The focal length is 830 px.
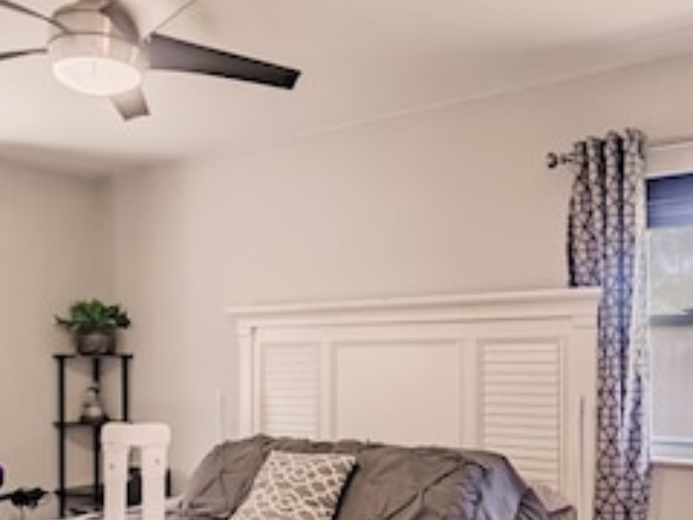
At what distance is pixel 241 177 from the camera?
436cm

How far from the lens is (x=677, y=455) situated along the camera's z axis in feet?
9.89

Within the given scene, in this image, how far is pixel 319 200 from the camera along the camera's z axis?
406 cm

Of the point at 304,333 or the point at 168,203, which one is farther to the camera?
the point at 168,203

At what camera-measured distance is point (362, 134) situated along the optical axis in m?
3.95

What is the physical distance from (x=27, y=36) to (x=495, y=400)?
2185mm

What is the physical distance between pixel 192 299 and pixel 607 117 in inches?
90.0

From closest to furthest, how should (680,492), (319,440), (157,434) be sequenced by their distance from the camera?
(157,434), (680,492), (319,440)

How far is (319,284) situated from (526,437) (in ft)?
4.18

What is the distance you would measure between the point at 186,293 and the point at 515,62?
7.07ft

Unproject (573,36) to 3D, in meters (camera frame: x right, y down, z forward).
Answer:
(0.75, -0.74, 3.03)

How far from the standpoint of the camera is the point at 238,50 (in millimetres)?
3018

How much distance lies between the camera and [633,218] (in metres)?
3.10

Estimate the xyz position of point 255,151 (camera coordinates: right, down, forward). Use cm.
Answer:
(-48, -54, 432)

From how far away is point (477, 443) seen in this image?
3338 millimetres

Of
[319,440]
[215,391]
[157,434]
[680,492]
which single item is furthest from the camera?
[215,391]

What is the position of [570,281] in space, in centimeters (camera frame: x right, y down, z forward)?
(83, 10, 322)

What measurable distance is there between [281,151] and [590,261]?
1.72 m

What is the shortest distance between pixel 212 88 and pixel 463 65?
3.27 ft

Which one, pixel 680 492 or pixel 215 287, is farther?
pixel 215 287

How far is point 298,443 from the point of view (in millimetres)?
3360

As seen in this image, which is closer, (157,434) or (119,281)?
(157,434)

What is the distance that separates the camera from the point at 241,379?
4.09m
